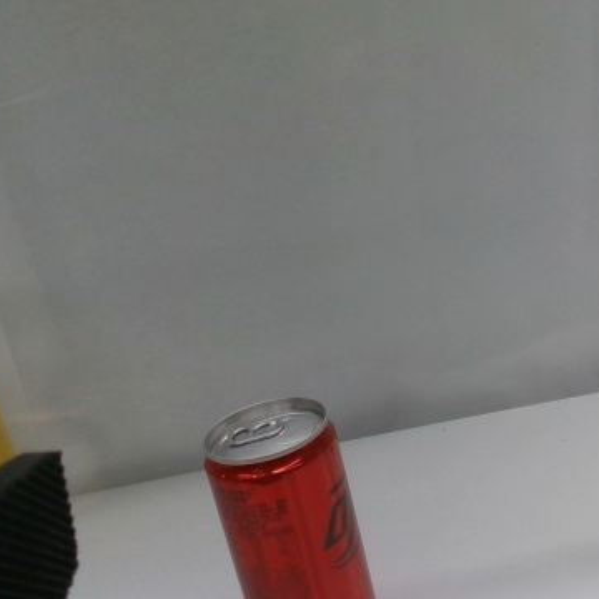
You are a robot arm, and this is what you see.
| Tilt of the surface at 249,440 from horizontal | 2 degrees |
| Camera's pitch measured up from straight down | 75 degrees |
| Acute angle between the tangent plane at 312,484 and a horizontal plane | 85 degrees |
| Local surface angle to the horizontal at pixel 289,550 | 86 degrees |
